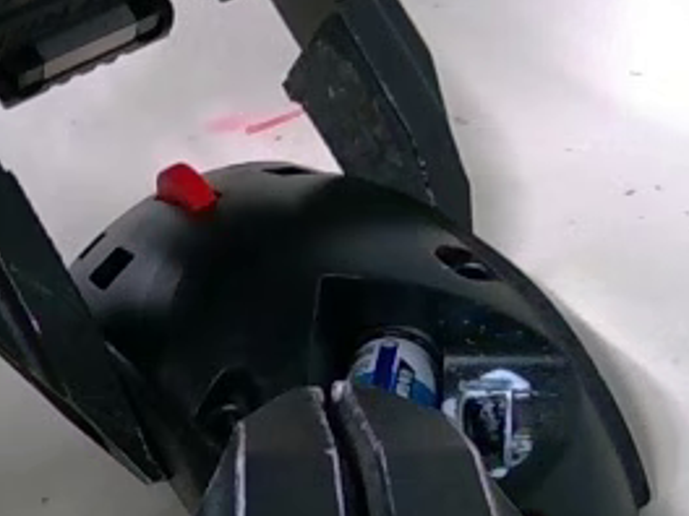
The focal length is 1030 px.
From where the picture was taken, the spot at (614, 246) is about 18.5 centimeters away.
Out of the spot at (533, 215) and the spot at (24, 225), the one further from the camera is the spot at (533, 215).
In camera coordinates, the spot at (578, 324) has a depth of 17.2 centimeters.
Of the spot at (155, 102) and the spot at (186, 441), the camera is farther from the spot at (155, 102).
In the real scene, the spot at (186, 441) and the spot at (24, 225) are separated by 4.1 centimeters, point to point.
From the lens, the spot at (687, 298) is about 17.4 centimeters away.
